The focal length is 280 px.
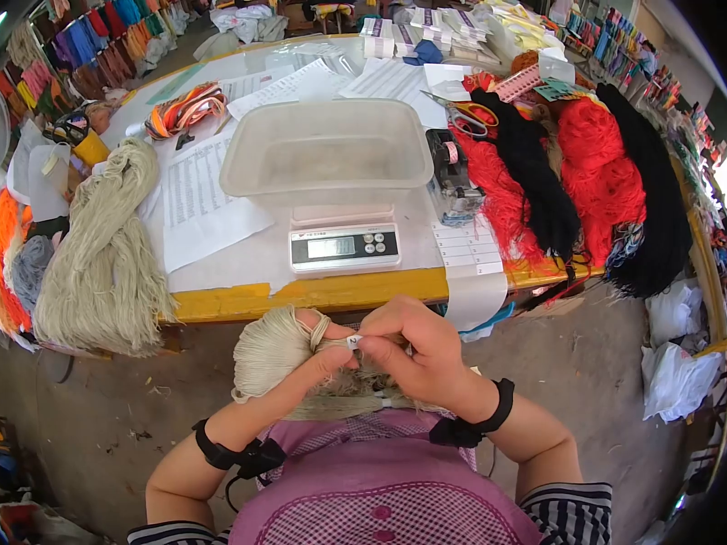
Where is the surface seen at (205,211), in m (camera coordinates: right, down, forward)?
(-0.274, -0.108, 0.423)

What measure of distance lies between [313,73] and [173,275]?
0.59 m

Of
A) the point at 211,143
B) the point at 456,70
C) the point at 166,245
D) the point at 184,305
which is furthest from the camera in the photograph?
the point at 456,70

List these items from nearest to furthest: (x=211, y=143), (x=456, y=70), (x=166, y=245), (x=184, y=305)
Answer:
(x=184, y=305), (x=166, y=245), (x=211, y=143), (x=456, y=70)

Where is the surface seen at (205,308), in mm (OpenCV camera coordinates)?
(-229, 53, 359)

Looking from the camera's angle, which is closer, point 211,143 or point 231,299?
point 231,299

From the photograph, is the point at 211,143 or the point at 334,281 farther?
the point at 211,143

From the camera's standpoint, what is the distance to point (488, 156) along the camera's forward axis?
0.47m

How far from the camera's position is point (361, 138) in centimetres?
43.7

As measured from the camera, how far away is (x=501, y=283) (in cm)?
40.1

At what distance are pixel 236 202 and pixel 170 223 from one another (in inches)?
5.29

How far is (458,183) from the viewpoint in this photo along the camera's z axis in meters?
0.41

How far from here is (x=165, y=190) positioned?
437 millimetres

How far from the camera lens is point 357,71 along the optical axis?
0.59 m

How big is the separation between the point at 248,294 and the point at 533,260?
0.45 meters

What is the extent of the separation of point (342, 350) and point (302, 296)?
163 mm

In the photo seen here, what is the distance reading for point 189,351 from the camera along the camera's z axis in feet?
2.95

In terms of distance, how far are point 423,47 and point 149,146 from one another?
795 millimetres

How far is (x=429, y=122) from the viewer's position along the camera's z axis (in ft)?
1.82

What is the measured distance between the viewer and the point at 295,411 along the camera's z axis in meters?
0.43

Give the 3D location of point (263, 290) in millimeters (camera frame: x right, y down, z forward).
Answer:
(-139, 26, 374)

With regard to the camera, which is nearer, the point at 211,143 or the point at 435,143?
the point at 435,143

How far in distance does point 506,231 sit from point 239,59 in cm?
94.8
